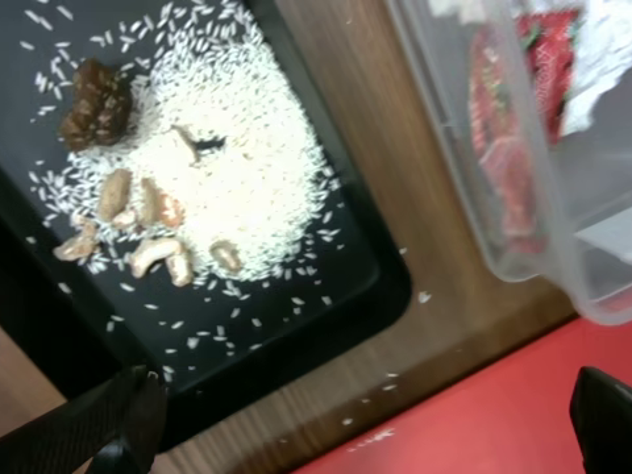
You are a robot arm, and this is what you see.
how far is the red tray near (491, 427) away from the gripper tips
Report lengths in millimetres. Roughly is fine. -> roughly 274 mm
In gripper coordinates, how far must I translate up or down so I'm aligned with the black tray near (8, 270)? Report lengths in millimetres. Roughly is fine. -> Go 38 mm down.
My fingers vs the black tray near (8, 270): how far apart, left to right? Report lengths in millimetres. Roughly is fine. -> About 185 mm left, I think.
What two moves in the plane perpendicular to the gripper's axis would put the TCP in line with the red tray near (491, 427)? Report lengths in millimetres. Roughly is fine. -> Move 94 mm right and 202 mm down.
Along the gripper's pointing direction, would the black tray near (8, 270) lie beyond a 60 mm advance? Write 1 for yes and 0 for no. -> 1
